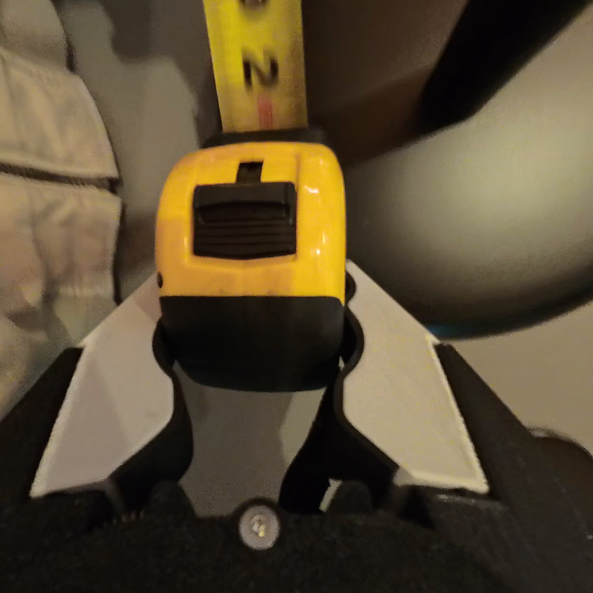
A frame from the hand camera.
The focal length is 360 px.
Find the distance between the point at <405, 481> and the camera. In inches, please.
It's roughly 2.5 inches from the lens.

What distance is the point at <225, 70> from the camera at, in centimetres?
Somewhere near 10.4 centimetres.

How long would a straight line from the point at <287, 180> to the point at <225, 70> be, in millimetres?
I get 46 millimetres.

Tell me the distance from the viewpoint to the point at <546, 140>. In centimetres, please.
I'd estimate 17.2 centimetres.

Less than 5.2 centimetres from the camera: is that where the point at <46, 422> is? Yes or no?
No

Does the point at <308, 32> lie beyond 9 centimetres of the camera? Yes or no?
Yes

